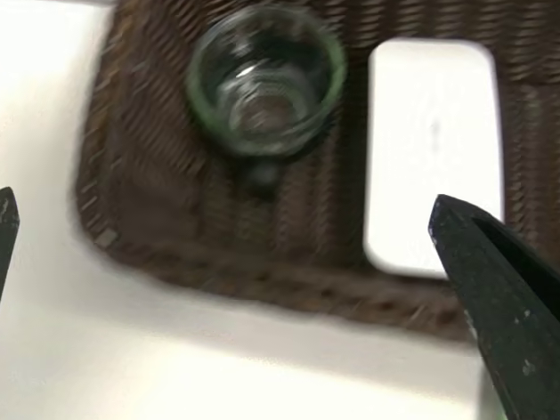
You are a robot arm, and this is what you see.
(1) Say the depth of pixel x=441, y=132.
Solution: 302mm
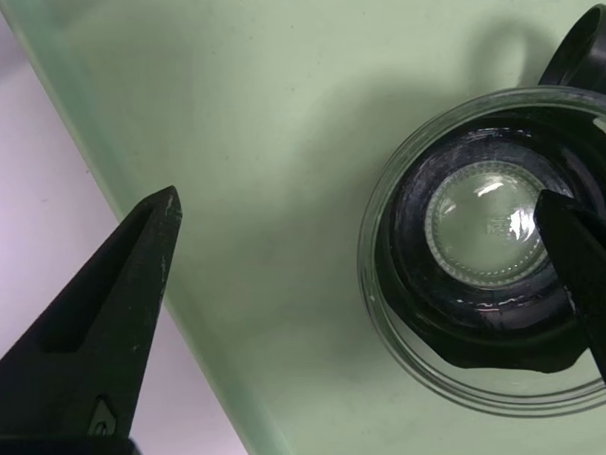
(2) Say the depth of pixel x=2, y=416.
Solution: 66mm
